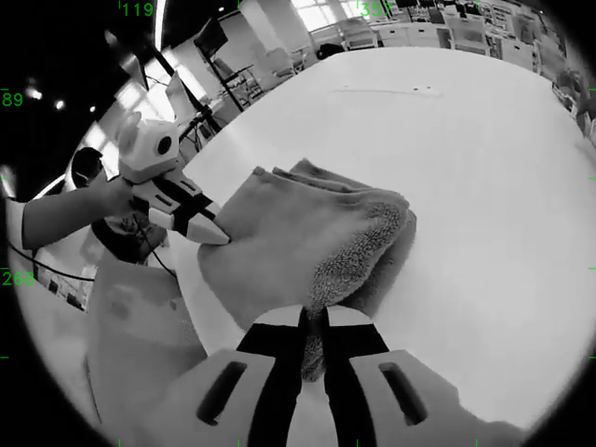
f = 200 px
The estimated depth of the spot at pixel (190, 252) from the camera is 32.5 centimeters.
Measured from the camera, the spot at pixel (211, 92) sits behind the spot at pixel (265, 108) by 260.6 centimeters.
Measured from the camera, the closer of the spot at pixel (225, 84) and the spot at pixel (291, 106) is the spot at pixel (291, 106).
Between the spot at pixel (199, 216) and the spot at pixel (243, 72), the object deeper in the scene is the spot at pixel (243, 72).
